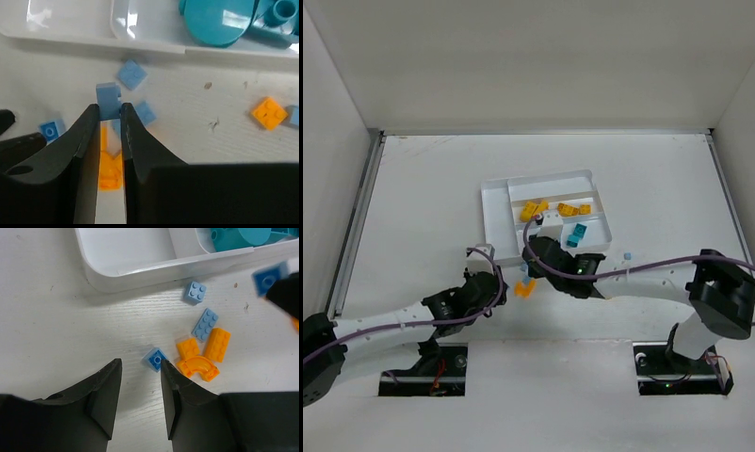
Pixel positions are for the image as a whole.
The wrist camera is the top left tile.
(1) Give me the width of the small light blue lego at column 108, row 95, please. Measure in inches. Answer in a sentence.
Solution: To grasp the small light blue lego at column 108, row 95, the gripper must open about 0.4 in.
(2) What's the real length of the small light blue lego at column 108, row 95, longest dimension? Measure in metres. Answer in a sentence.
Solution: The estimate for the length of the small light blue lego at column 108, row 95 is 0.017 m.
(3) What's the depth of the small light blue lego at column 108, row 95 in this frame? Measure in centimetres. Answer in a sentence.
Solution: Seen from the camera, the small light blue lego at column 108, row 95 lies at a depth of 15.0 cm.
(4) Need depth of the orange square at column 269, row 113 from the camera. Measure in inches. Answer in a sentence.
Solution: From the viewpoint of this photo, the orange square at column 269, row 113 is 7.6 in away.
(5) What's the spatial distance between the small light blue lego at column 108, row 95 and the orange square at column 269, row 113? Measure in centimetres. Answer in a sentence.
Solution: As the crow flies, the small light blue lego at column 108, row 95 to the orange square at column 269, row 113 is 11.0 cm.
